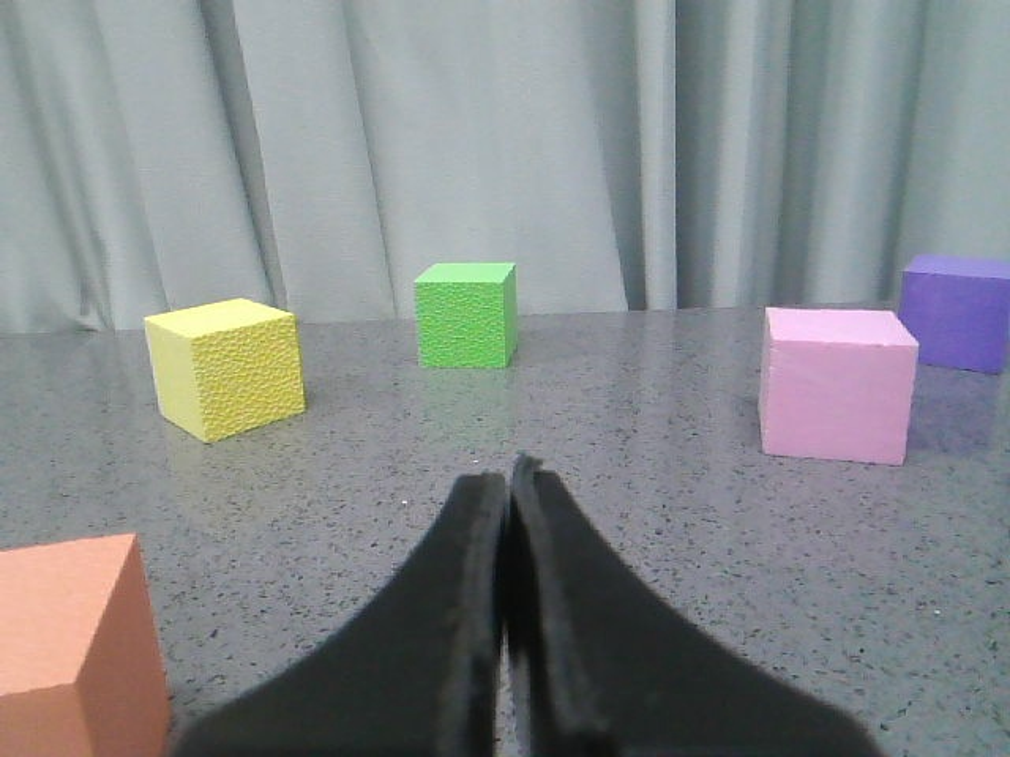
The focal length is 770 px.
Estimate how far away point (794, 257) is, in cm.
68.6
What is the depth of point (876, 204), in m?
0.66
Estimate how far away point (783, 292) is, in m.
0.70
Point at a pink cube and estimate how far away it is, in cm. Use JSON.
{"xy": [837, 366], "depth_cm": 36.1}
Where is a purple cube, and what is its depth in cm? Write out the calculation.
Position in the image: (955, 298)
Opposite edges: (950, 366), (959, 259)
Apparent size = sqrt((959 - 950)**2 + (366 - 259)**2) = 107 px
Physical size ~ 6.9 cm
Depth = focal length * physical size / apparent size = 770 * 6.9 / 107 = 49.7 cm
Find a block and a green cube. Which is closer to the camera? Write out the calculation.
Block: at (226, 358), depth ~ 41.8 cm
Green cube: at (467, 330), depth ~ 51.3 cm
Compare the depths: 41.8 < 51.3
Closer: block
